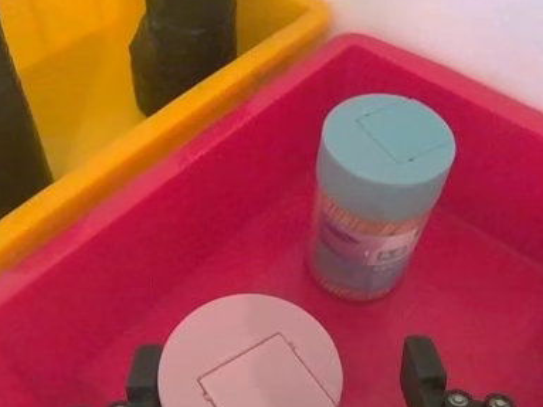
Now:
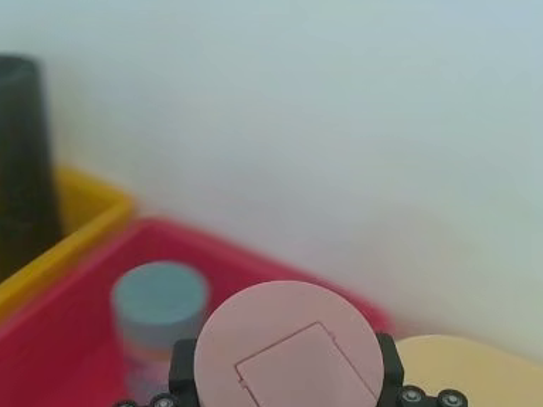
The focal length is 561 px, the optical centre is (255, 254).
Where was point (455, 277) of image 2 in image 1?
out of view
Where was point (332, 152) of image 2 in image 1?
out of view
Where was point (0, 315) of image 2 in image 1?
[162, 149]
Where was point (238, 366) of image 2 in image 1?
moved
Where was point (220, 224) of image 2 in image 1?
[457, 50]
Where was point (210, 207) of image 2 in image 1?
[448, 22]
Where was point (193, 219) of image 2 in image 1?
[415, 39]
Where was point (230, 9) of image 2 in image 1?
out of view
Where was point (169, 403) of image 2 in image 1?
on the gripper
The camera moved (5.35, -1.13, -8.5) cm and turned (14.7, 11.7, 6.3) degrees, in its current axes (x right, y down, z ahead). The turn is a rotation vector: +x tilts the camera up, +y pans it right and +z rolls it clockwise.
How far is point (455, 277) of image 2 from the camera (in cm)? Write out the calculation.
Same point in image 1: out of view, so can't triangulate
Estimated depth ≈ 30.4 cm
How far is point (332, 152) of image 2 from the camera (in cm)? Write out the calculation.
Same point in image 1: out of view, so can't triangulate
Estimated depth ≈ 30.2 cm
